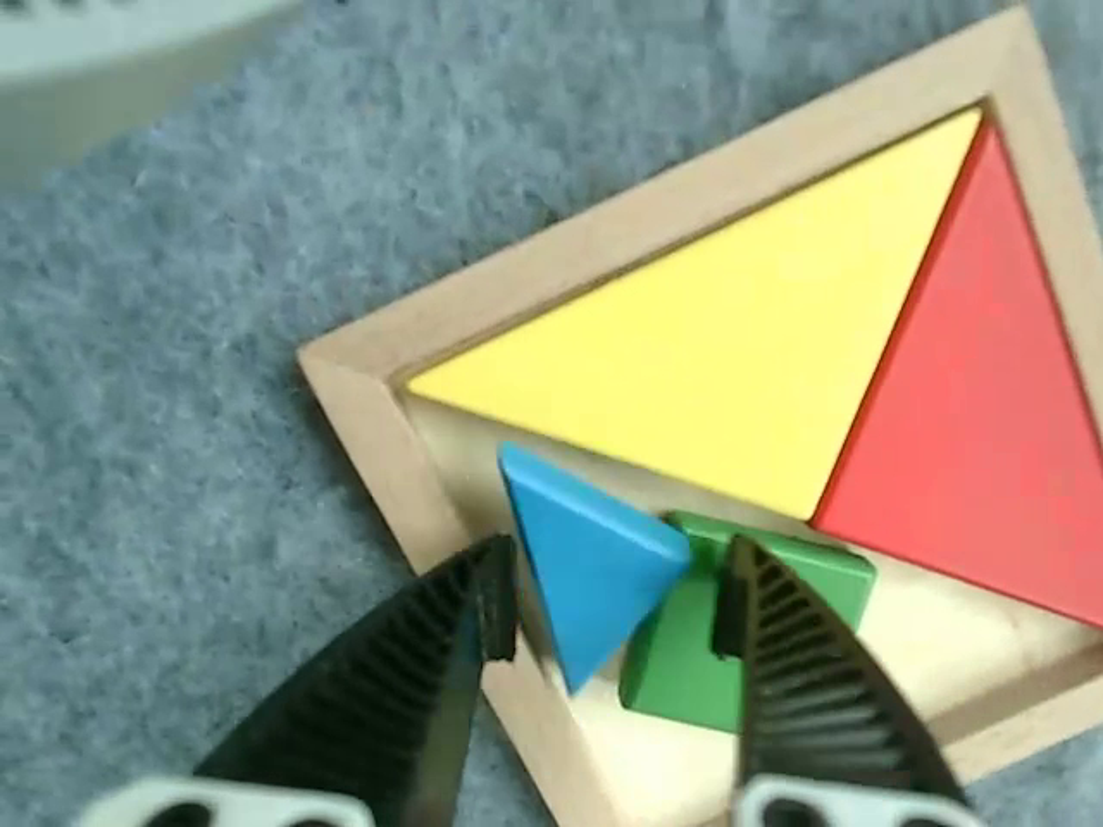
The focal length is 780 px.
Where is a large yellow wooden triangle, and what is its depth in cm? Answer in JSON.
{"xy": [724, 345], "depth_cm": 12.2}
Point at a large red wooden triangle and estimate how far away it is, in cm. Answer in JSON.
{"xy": [983, 397], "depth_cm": 12.5}
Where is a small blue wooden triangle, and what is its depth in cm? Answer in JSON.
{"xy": [586, 552], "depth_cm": 11.8}
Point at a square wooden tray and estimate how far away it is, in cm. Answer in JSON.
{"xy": [371, 433], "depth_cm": 12.3}
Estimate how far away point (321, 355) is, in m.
0.120
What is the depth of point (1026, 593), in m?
0.133
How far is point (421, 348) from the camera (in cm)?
12.1
